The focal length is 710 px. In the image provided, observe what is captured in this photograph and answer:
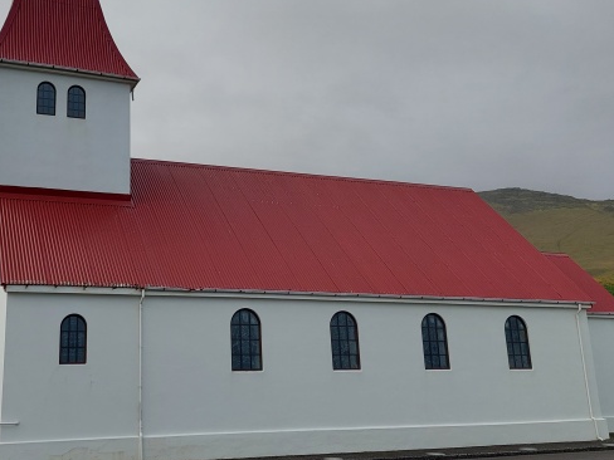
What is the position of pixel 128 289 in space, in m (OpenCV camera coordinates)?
(-3.97, 1.33, 15.62)

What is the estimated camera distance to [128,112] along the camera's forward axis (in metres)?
18.3

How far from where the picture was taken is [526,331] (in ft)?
69.0

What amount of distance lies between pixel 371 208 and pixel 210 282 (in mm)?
7900

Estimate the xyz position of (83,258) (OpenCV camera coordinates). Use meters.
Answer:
(-5.08, 0.65, 15.79)

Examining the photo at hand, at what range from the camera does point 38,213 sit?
16553 mm

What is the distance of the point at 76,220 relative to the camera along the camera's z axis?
16896 mm

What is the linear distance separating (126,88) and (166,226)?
388cm

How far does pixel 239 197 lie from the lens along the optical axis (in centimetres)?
2098

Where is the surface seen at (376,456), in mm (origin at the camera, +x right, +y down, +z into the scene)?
(1517, 5104, 16806)

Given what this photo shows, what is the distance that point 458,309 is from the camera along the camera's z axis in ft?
65.6

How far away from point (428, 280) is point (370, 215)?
3.37 m

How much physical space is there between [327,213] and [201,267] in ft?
19.1

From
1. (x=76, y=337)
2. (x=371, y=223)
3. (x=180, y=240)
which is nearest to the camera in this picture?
(x=76, y=337)

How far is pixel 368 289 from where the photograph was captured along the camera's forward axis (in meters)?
18.8

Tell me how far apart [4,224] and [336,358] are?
8.66 meters

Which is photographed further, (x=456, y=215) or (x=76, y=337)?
(x=456, y=215)

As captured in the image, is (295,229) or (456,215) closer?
(295,229)

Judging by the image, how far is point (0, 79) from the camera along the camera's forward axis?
660 inches

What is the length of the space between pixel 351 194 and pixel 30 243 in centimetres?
1112

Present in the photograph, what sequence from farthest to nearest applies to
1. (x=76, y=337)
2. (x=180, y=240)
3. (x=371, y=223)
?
1. (x=371, y=223)
2. (x=180, y=240)
3. (x=76, y=337)

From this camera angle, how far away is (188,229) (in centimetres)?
1846

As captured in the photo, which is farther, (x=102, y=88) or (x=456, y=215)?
(x=456, y=215)
